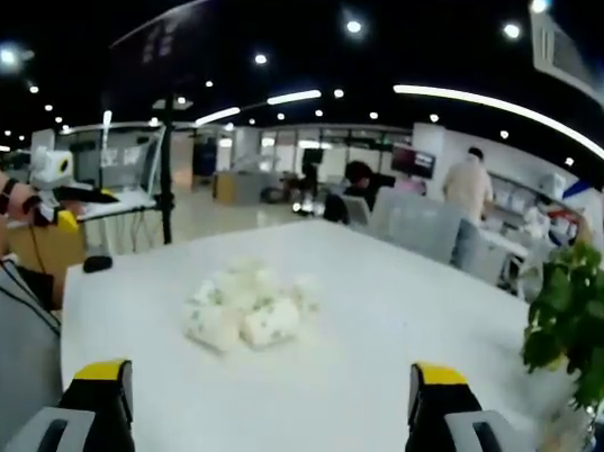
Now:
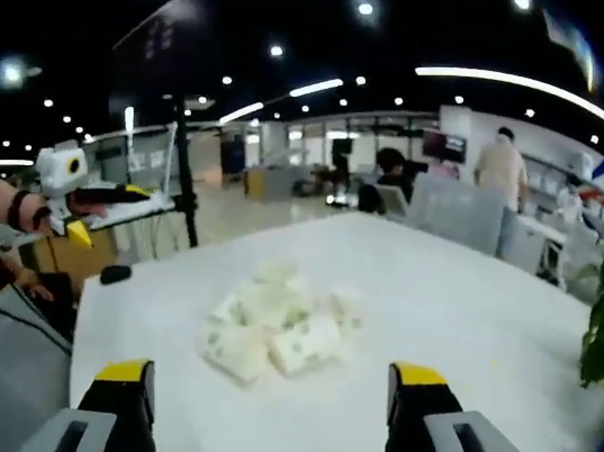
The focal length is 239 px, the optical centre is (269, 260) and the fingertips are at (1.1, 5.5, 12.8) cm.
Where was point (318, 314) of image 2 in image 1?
[282, 299]
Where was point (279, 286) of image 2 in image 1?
[250, 277]
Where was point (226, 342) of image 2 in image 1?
[206, 318]
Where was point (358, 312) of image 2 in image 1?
[315, 299]
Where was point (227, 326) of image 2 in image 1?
[206, 306]
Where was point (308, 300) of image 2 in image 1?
[275, 289]
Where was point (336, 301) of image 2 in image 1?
[297, 290]
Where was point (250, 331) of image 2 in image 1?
[226, 310]
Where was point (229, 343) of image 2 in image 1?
[208, 320]
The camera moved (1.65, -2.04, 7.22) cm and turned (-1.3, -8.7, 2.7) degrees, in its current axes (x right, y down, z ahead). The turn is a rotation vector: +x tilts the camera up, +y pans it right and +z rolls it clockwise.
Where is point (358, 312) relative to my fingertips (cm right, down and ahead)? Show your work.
Match in image 1: (315, 299)
Lens distortion: too large to triangulate
Depth ~ 32.1 cm
Right of the camera ~ 12.8 cm
Down from the camera ~ 7.4 cm
Offset = (right, down, depth) - fingertips = (12.8, 7.4, 32.1) - (1.1, 5.5, 12.8) = (11.7, 1.9, 19.3) cm
Would the fingertips close on that exact spot? no
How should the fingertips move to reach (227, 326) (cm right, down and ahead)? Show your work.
Match in image 1: (206, 306)
Lens distortion: small
Without the rotation = (206, 306) rotated by (1.3, 8.7, -2.7) degrees = (246, 301)
Disparity in y = 301 - 326 = -25 px
Pixels from centre = 301 - 260 = 41 px
Depth = (focal length * move down - pixels from centre * move ahead) / disparity = (239 * (-2.04) - 41 * 7.22) / (-25) = (-487.56 - 296.02) / (-25) = -783.58 / (-25) = 31.3 cm
Right of the camera ~ -5.6 cm
Down from the camera ~ 9.0 cm
Offset = (right, down, depth) - fingertips = (-5.6, 9.0, 31.3) - (1.1, 5.5, 12.8) = (-6.7, 3.5, 18.5) cm
Would the fingertips close on that exact spot? no
